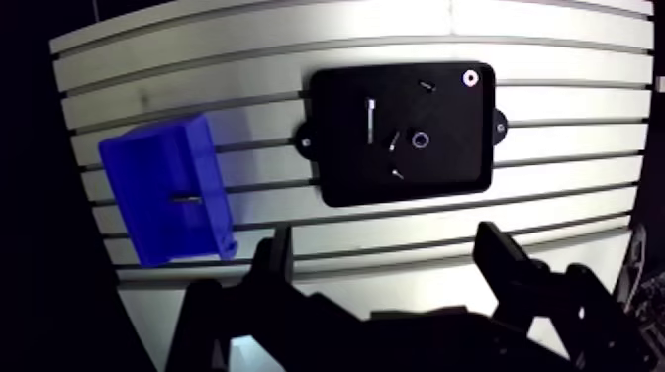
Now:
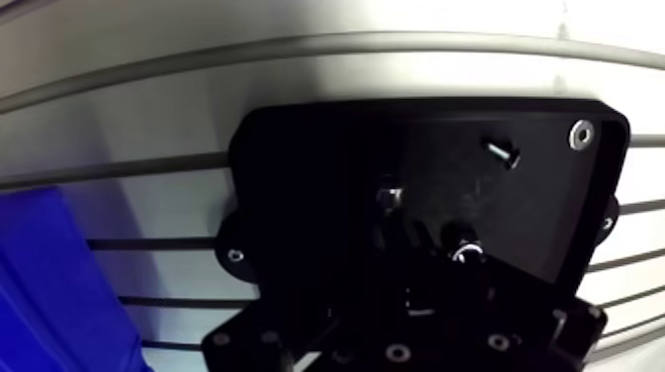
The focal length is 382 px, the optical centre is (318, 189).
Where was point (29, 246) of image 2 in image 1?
[196, 133]
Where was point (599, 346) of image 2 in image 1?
[538, 238]
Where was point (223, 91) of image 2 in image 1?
[304, 62]
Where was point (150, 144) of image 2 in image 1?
[266, 88]
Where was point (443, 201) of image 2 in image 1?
[404, 112]
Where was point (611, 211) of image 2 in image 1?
[497, 117]
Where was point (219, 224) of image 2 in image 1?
[296, 130]
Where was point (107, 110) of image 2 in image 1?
[245, 70]
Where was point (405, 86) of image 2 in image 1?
[381, 59]
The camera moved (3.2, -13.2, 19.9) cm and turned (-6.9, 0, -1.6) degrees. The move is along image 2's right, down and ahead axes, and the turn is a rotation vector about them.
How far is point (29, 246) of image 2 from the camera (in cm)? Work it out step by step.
Same point in image 1: (196, 133)
Lens distortion: too large to triangulate
Estimated depth ≈ 15.4 cm
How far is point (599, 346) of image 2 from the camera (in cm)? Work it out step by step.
Same point in image 1: (538, 238)
Lens distortion: too large to triangulate
Estimated depth ≈ 27.2 cm
